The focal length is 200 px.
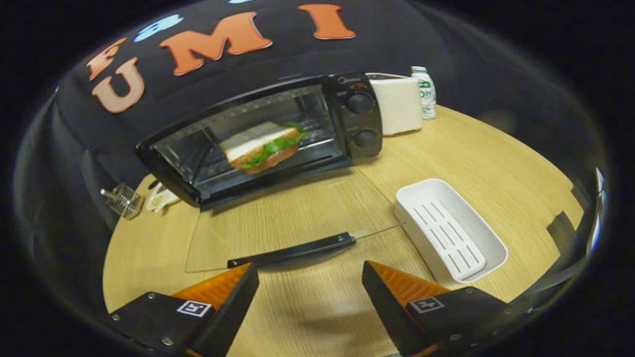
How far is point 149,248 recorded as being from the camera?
30.1 cm

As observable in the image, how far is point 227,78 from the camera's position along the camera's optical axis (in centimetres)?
55.5

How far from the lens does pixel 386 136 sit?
0.406 m

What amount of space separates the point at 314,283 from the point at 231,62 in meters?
0.711

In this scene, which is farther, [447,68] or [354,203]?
[447,68]

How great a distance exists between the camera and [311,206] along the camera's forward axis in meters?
0.293

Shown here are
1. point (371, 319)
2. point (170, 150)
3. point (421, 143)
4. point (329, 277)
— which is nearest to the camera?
point (371, 319)

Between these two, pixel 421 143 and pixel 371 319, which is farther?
pixel 421 143

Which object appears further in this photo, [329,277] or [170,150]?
[170,150]

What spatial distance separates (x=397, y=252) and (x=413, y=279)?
11.8 cm

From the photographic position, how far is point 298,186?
0.332m

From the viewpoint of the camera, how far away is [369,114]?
0.273 meters

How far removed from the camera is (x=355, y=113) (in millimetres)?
268

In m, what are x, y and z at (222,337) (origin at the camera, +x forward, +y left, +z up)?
(0.056, 0.043, -0.081)

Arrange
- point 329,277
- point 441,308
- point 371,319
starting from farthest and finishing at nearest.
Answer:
point 329,277
point 371,319
point 441,308

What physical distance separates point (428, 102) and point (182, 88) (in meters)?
0.756

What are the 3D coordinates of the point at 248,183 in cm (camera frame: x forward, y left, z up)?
(32.8, 11.5, -0.7)

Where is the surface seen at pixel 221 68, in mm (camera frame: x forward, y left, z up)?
(522, 304, 427)

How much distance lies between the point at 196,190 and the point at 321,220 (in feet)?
0.743

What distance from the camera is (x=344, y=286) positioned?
0.189 m

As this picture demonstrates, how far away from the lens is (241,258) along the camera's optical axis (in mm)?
222

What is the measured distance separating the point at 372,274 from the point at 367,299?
8.5 cm

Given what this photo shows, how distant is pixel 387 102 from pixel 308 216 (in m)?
0.283
